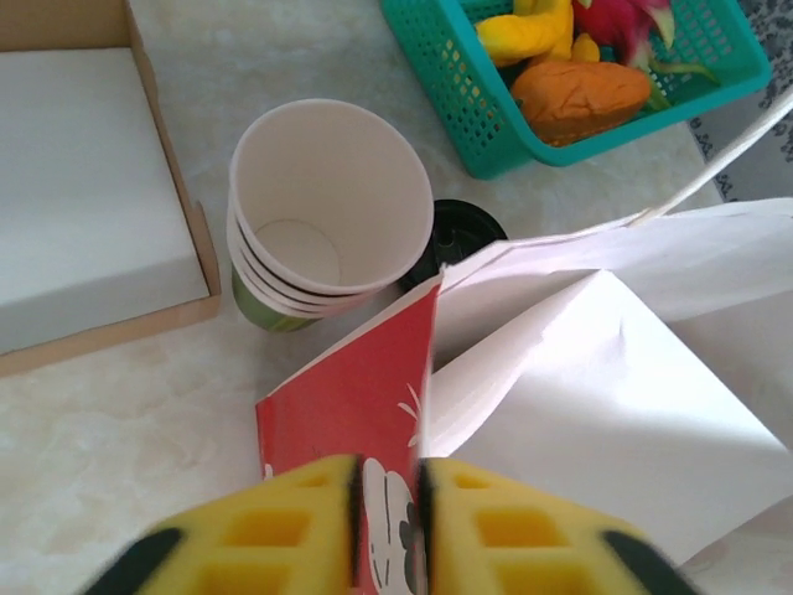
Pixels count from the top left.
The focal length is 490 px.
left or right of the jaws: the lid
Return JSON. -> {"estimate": "right"}
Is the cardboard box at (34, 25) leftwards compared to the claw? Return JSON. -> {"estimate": true}
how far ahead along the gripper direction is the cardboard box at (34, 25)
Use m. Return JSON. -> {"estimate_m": 0.279}
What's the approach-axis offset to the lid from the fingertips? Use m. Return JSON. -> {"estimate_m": 0.302}
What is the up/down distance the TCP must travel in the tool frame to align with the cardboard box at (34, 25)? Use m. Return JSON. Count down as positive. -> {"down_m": -0.095}
